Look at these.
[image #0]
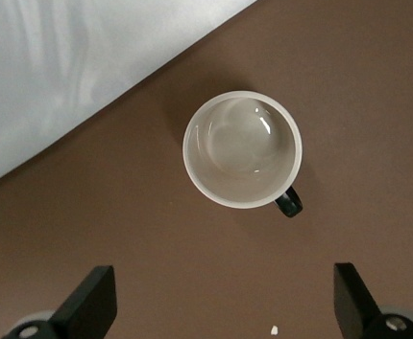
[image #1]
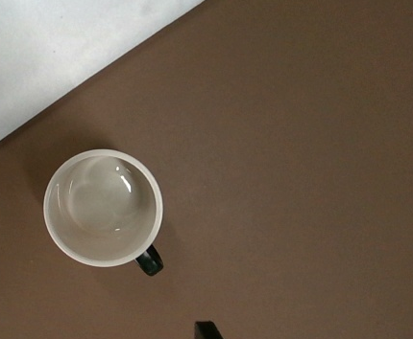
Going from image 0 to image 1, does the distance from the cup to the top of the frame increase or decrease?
increase
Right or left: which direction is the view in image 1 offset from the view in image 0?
right
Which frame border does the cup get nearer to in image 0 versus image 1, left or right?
right
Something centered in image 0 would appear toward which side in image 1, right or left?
left
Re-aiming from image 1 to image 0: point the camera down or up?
down
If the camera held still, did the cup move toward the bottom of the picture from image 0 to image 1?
yes
